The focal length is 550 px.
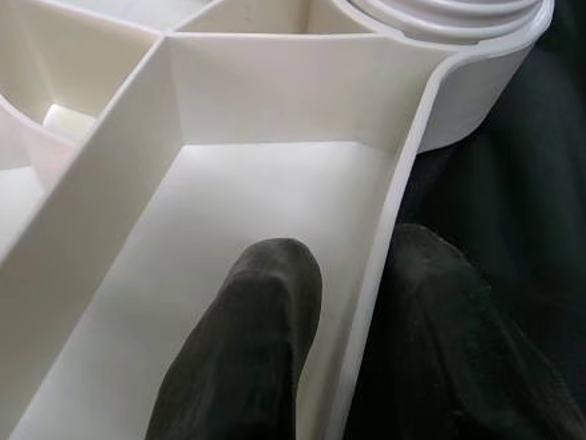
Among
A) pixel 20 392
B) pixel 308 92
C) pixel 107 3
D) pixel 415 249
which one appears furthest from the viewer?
pixel 107 3

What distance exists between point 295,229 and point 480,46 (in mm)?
63

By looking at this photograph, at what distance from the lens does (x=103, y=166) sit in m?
0.121

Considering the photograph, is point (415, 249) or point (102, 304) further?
point (102, 304)

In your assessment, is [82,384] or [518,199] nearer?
[82,384]

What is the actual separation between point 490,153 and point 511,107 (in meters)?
0.019

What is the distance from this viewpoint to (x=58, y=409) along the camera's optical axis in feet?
0.385

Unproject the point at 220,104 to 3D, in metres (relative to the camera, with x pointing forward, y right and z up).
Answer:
(0.146, -0.019, 0.031)

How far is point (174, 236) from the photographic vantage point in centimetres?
14.4

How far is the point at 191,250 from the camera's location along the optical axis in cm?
14.2

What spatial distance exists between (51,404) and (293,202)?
7.5 centimetres

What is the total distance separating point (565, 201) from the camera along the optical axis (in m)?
0.156

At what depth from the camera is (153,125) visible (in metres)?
0.138

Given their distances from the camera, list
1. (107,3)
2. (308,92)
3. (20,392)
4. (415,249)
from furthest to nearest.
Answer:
(107,3), (308,92), (20,392), (415,249)

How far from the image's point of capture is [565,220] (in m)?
0.152

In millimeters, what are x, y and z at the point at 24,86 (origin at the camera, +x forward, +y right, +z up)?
(142, -70, 35)

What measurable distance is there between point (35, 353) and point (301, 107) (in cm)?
8.7

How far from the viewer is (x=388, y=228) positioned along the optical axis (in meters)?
0.085

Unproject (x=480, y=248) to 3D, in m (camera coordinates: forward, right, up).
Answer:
(0.151, 0.052, -0.008)

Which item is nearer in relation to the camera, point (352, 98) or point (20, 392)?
point (20, 392)

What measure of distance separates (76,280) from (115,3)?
0.380 ft

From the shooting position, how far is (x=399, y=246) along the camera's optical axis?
8.5 cm

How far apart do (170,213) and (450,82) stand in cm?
7.9
